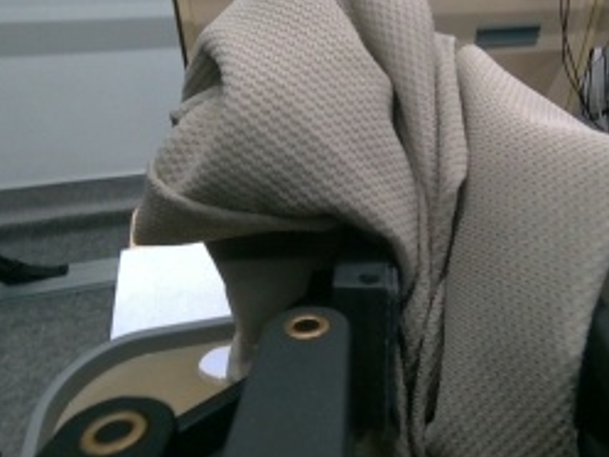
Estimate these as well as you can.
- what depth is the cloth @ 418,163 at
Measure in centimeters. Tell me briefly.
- Close to 9 centimeters.
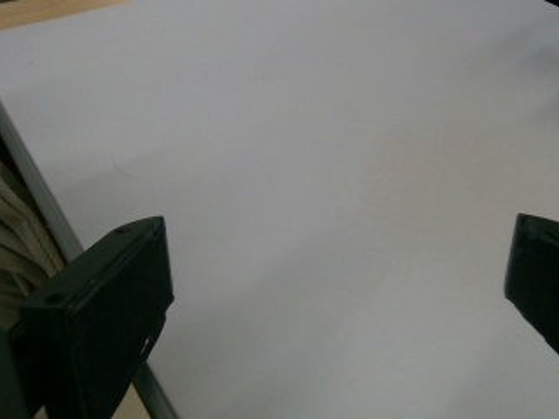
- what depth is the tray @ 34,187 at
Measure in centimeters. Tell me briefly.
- Close to 13 centimeters.
